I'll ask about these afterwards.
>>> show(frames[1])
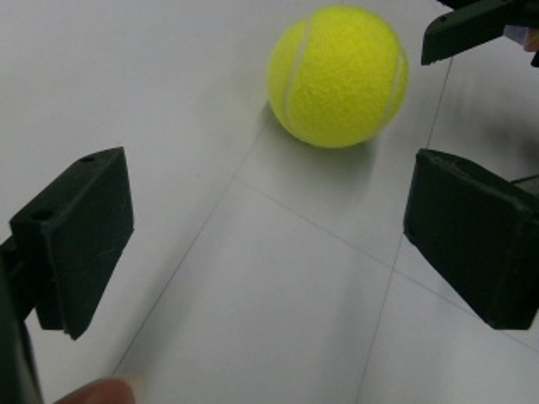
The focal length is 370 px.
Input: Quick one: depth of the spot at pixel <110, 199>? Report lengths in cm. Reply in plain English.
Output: The spot at pixel <110, 199> has a depth from the camera of 8.8cm.
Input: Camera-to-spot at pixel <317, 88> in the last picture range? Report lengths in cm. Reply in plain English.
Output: The spot at pixel <317, 88> in the last picture is at a depth of 15.9cm.
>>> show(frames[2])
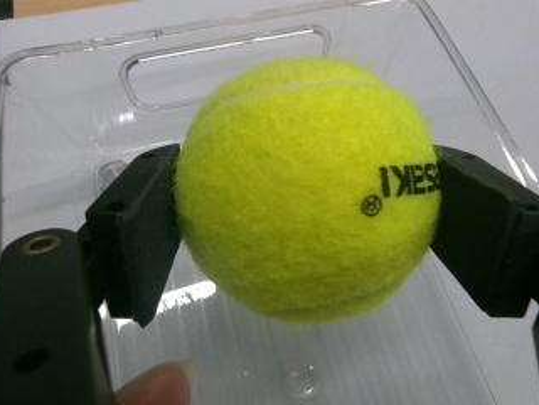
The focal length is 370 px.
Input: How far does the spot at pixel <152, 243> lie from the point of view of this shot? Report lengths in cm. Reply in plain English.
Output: The estimated depth of the spot at pixel <152, 243> from the camera is 8.5cm.
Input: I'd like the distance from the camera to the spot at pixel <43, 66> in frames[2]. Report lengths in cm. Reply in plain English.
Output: The spot at pixel <43, 66> in frames[2] lies at roughly 13.1cm from the camera.
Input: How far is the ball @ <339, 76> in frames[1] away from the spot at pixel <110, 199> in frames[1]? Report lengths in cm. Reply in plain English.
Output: distance from the ball @ <339, 76> in frames[1] to the spot at pixel <110, 199> in frames[1] is roughly 11.0cm
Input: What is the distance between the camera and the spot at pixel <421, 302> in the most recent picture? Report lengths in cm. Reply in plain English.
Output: Relative to the camera, the spot at pixel <421, 302> in the most recent picture sits at a depth of 16.9cm.
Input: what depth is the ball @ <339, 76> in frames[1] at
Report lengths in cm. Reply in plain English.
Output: In camera coordinates, the ball @ <339, 76> in frames[1] has a depth of 15.6cm.
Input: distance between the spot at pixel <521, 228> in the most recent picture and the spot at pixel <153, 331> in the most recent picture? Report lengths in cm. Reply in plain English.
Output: In the real scene, the spot at pixel <521, 228> in the most recent picture and the spot at pixel <153, 331> in the most recent picture are separated by 14.5cm, point to point.
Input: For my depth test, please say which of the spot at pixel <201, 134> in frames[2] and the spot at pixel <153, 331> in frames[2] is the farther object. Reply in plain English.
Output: Out of the spot at pixel <201, 134> in frames[2] and the spot at pixel <153, 331> in frames[2], the one further from the camera is the spot at pixel <153, 331> in frames[2].
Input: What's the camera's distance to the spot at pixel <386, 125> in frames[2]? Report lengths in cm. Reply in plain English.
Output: The z-distance from the camera to the spot at pixel <386, 125> in frames[2] is 8.2cm.
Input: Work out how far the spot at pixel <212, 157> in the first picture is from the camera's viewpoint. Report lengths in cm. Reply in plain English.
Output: Along the camera's viewing axis, the spot at pixel <212, 157> in the first picture is 18.4cm out.
